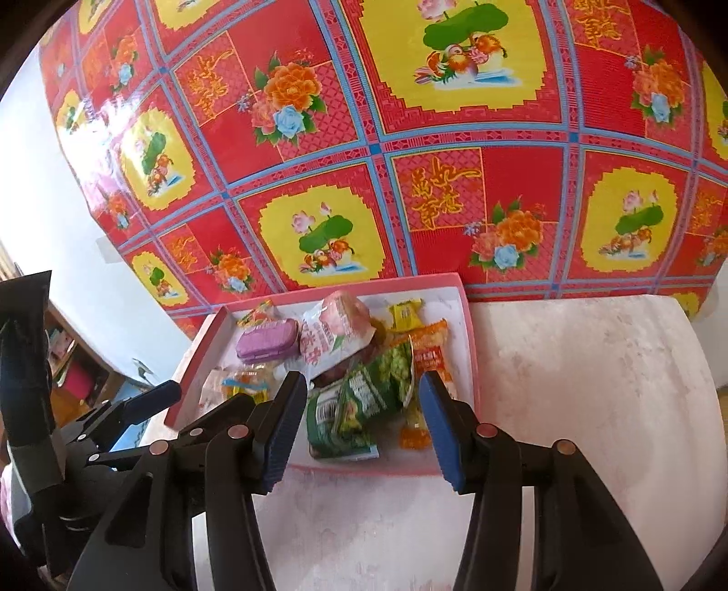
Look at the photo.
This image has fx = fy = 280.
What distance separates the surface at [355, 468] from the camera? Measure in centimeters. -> The depth is 17.5 centimeters.
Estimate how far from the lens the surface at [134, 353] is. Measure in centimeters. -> Estimated at 72.8 centimeters.
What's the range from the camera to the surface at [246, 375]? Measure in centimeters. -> Maybe 23.4 centimeters.
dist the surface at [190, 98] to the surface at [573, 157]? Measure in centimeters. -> approx 30.3 centimeters
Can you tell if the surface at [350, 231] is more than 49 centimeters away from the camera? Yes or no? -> no
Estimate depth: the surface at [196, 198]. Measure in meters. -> Estimated at 0.230 meters.
